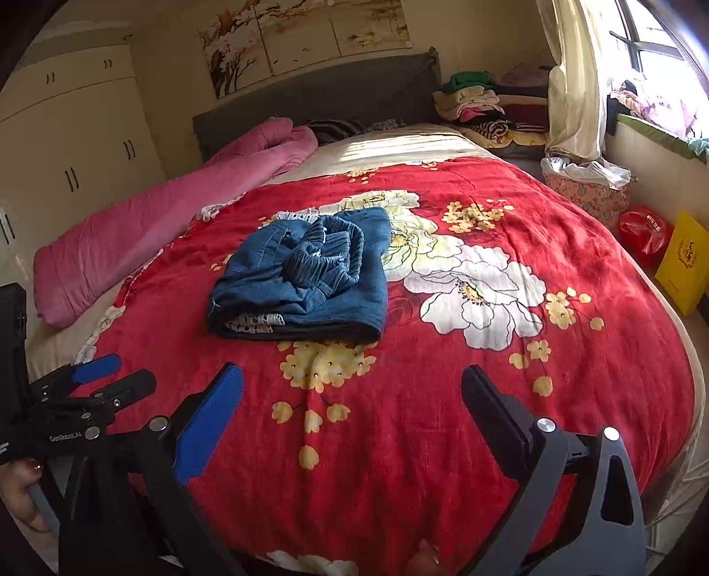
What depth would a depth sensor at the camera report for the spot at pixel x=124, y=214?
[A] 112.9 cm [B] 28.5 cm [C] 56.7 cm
C
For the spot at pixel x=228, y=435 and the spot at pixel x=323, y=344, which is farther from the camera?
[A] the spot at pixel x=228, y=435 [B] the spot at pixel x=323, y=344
B
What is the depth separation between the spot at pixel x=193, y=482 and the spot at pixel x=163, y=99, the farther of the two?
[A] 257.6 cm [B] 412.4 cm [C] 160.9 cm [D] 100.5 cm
C
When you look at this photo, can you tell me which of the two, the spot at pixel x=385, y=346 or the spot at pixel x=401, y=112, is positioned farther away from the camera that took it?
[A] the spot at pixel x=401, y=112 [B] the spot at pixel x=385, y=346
A
